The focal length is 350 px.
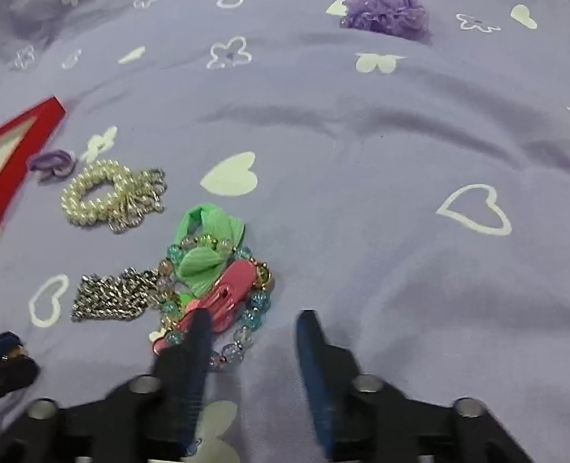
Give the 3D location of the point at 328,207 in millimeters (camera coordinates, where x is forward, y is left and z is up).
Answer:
(174, -22, 12)

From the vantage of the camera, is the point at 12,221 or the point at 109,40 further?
the point at 109,40

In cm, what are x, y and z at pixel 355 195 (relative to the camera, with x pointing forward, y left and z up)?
(17.4, -3.6, 1.8)

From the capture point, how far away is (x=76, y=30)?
40.9cm

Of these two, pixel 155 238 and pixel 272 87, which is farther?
pixel 272 87

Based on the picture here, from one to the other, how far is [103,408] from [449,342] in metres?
0.116

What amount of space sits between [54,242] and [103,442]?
0.204m

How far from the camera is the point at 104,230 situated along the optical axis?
205 mm

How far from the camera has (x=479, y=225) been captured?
0.138 meters

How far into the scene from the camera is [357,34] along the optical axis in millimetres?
256

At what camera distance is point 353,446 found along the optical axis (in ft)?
0.221

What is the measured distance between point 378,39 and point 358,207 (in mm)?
168

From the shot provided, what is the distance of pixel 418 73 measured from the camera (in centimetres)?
20.1

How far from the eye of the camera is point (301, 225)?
0.171 metres

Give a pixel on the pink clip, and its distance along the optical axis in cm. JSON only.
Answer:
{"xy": [230, 294], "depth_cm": 14.3}

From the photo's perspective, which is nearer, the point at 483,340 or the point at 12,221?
the point at 483,340

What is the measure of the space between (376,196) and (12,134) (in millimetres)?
474

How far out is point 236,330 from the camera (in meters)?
0.140
